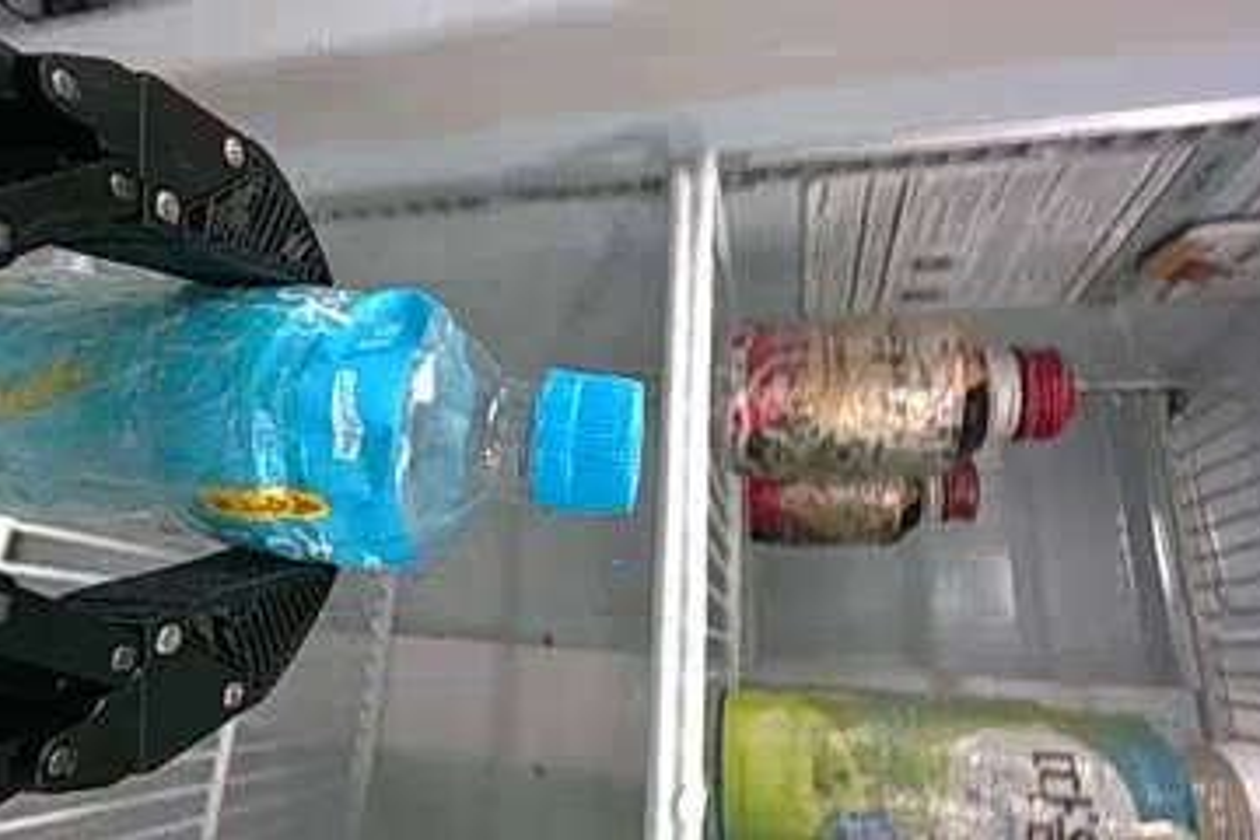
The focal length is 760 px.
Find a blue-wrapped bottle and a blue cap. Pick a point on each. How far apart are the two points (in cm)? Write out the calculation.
Blue-wrapped bottle: at (299, 418), depth: about 15.2 cm
Blue cap: at (589, 411), depth: about 17.1 cm
Difference in the image plane: about 5.8 cm
Depth difference = 17.1 - 15.2 = 1.9 cm
Total distance = sqrt(difference in the image plane^2 + depth difference^2) = sqrt(5.8^2 + 1.9^2) = 6.1 cm
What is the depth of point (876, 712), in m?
0.263
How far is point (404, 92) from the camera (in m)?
0.286
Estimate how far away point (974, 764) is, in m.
0.243
